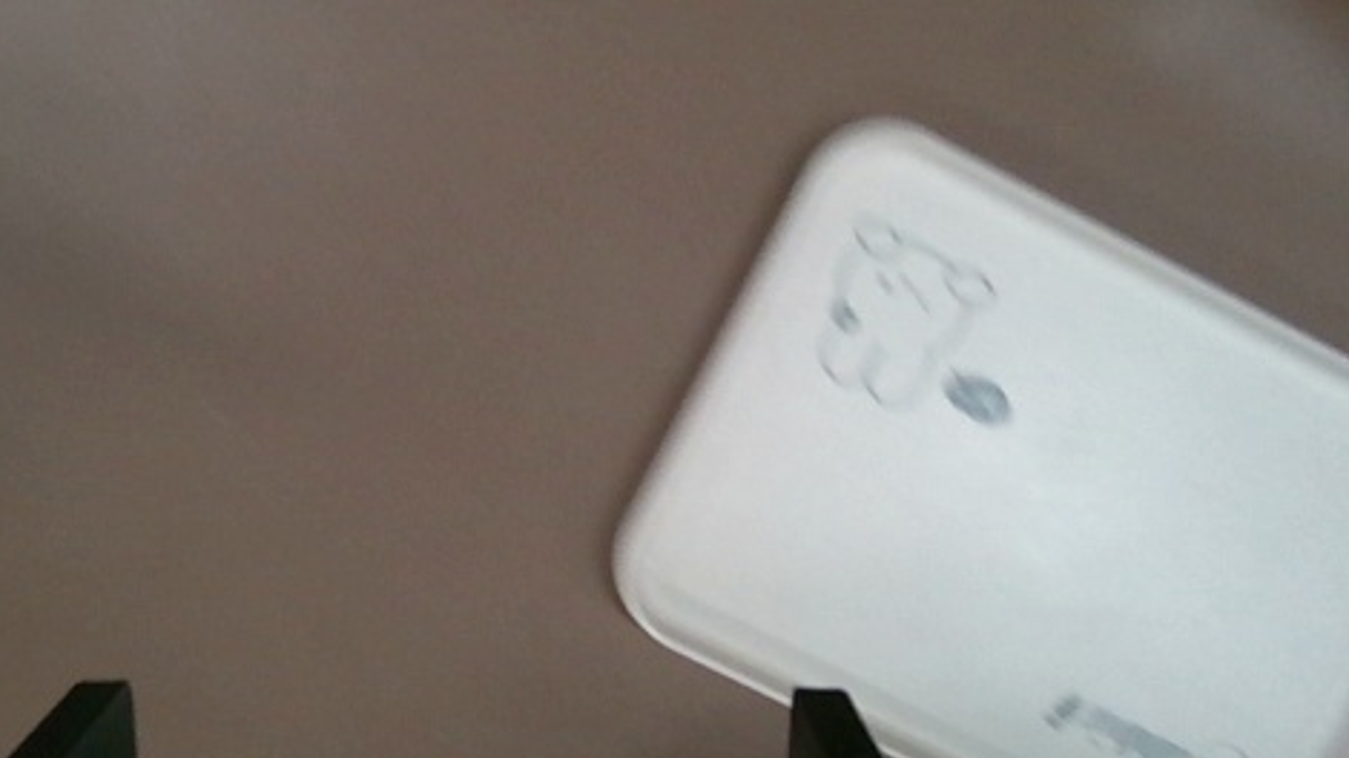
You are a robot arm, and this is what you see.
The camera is 0.43 meters above the table.
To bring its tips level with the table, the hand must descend 0.27 meters.
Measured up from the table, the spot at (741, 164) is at 0.00 meters.
